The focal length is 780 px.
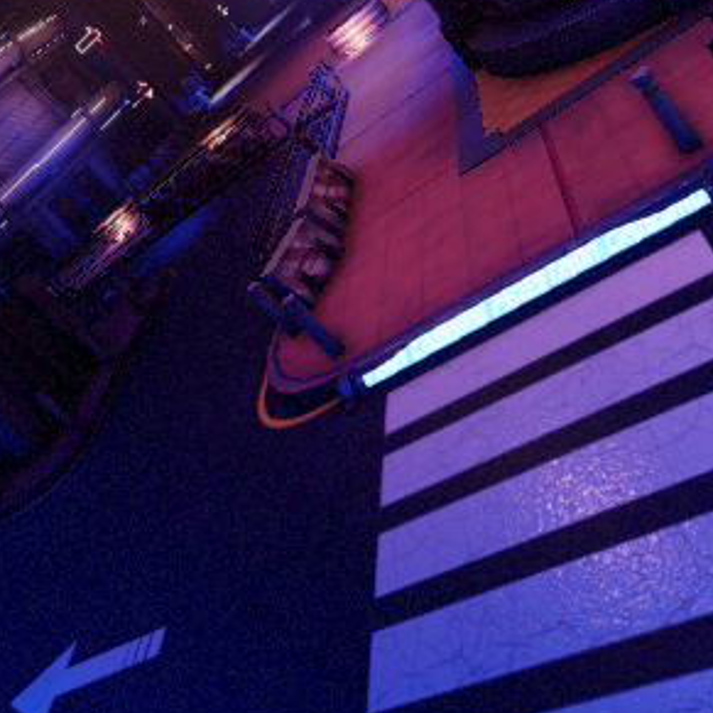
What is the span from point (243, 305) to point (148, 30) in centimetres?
3541

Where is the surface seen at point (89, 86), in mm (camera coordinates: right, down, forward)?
(-13991, -14116, 37818)

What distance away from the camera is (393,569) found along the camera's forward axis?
7.64m

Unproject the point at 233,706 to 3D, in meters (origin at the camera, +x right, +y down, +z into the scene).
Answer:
(-1.21, 3.17, 7.76)

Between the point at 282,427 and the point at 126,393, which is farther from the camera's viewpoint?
the point at 126,393

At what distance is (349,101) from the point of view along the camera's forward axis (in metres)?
20.5

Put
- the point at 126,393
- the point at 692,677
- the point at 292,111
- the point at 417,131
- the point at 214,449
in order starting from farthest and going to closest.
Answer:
the point at 292,111
the point at 126,393
the point at 417,131
the point at 214,449
the point at 692,677

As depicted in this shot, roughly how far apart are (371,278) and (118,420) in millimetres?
6628

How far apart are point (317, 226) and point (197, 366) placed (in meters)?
3.68

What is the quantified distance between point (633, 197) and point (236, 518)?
595 cm

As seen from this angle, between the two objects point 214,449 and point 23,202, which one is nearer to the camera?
point 214,449

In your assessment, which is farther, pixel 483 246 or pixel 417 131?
pixel 417 131

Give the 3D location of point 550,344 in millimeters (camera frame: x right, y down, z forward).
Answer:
(1891, -202, 8376)

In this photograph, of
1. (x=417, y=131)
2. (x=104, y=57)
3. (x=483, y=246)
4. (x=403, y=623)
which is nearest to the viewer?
(x=403, y=623)

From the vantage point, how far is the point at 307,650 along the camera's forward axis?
7646 millimetres

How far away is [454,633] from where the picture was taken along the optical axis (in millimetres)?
6724

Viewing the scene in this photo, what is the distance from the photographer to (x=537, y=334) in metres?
8.62

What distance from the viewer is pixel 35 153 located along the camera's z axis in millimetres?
32709

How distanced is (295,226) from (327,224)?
2.82 feet

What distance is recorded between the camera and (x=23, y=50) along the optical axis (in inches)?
1282

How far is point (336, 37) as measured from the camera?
25.2 m

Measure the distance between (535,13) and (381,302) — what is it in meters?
5.69

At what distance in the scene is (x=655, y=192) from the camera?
28.3ft
